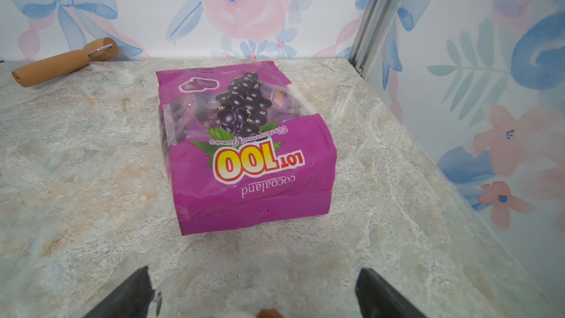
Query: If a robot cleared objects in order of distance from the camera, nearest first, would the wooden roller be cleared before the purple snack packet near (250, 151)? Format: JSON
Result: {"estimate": "no"}
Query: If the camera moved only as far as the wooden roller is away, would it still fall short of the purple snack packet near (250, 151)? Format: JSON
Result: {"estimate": "no"}
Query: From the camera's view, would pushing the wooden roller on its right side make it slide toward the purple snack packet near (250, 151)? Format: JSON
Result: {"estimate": "no"}
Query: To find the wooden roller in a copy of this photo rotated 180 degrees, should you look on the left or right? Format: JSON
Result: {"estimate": "right"}
